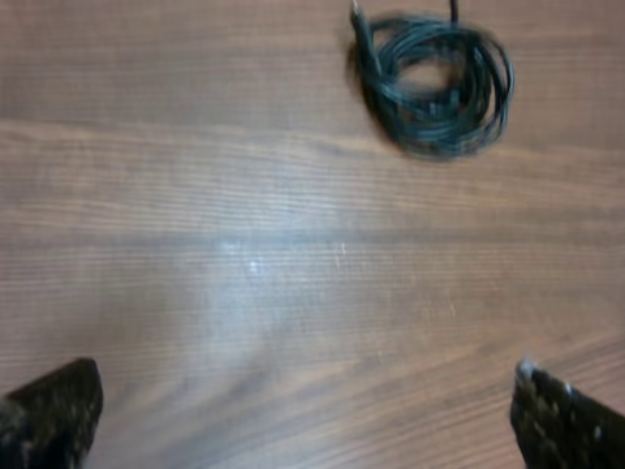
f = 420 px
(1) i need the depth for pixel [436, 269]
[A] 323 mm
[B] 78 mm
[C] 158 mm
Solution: [A] 323 mm
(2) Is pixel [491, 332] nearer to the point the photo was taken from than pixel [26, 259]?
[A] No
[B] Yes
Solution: [A] No
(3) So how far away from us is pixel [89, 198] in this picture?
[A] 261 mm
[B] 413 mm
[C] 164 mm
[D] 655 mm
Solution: [A] 261 mm
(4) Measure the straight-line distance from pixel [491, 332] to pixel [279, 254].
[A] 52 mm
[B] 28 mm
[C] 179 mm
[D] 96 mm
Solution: [C] 179 mm
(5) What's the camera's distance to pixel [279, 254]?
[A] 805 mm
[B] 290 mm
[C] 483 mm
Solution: [B] 290 mm
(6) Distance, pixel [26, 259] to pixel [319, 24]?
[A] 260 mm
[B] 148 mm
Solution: [A] 260 mm
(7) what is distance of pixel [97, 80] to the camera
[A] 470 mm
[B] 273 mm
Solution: [B] 273 mm
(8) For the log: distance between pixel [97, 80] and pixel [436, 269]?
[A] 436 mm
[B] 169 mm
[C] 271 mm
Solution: [C] 271 mm
